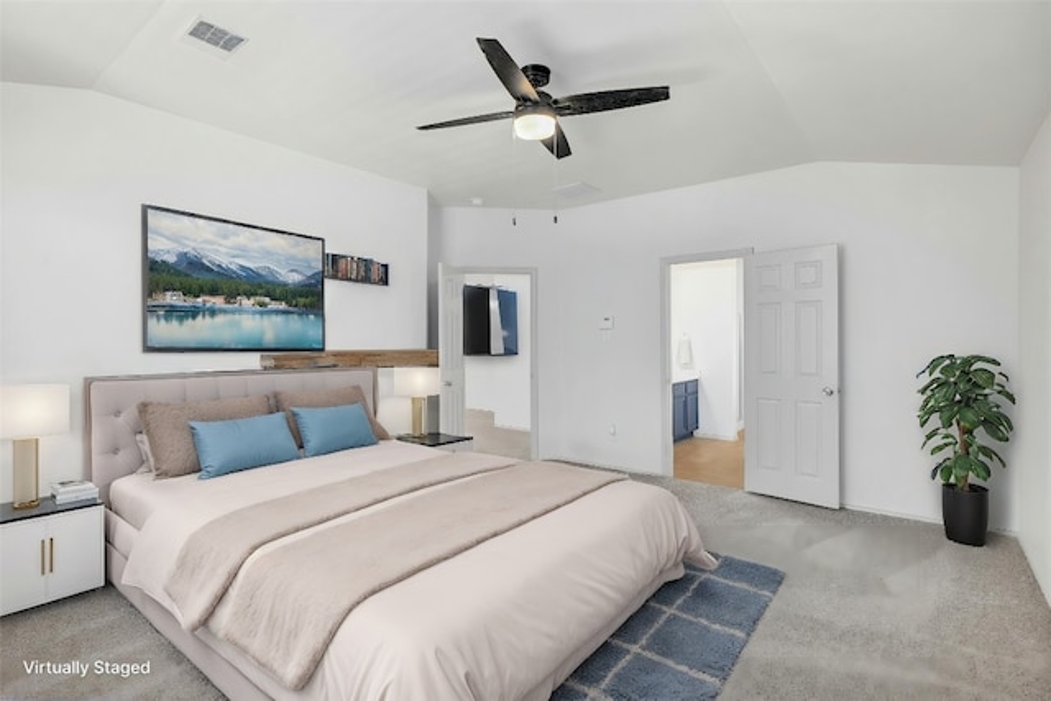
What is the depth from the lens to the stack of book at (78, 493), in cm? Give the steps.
Edge pixels: (52, 494), (98, 488)
True size parallel to the image plane ≈ 24.1 cm
Apparent size = √((98 − 52)² + (494 − 488)²) = 46 px
Focal length ≈ 540 px
Distance from the camera = focal length × true size ÷ apparent size = 540 × 24.1 ÷ 46 = 282.9 cm
